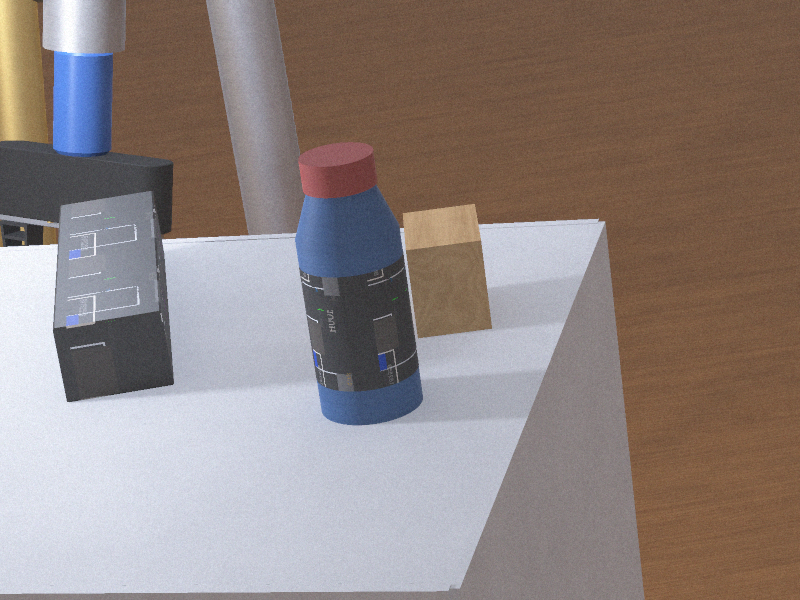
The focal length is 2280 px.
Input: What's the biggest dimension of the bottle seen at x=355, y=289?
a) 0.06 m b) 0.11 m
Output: b
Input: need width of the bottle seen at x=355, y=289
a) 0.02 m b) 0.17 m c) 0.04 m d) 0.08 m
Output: c
